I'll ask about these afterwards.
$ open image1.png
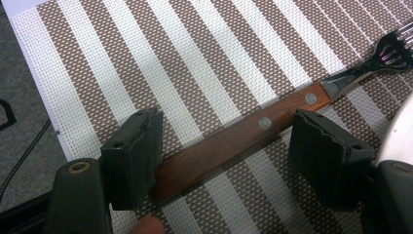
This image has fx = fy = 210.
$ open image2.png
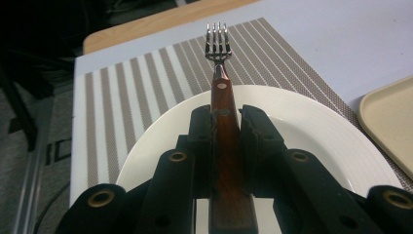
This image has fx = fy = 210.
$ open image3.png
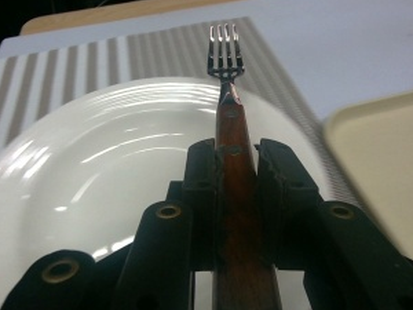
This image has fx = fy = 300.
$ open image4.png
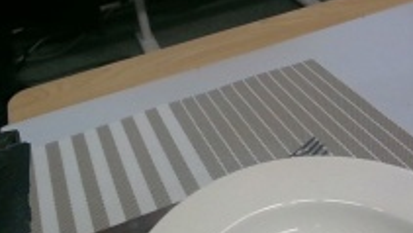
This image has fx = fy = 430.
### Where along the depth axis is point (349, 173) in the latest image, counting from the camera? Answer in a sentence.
The distance from the camera to point (349, 173) in the latest image is 0.257 m.

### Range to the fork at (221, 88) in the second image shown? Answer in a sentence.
Seen from the camera, the fork at (221, 88) in the second image shown lies at a depth of 0.154 m.

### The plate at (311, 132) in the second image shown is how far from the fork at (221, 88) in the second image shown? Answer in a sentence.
The direct distance between the fork at (221, 88) in the second image shown and the plate at (311, 132) in the second image shown works out to 0.094 m.

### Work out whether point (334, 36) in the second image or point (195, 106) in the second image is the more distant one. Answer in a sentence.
Between point (334, 36) in the second image and point (195, 106) in the second image, the one lying at greater depth is point (334, 36) in the second image.

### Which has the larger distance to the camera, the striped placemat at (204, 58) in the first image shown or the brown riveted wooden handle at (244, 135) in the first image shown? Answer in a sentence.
Between the striped placemat at (204, 58) in the first image shown and the brown riveted wooden handle at (244, 135) in the first image shown, the object deeper in the scene is the striped placemat.

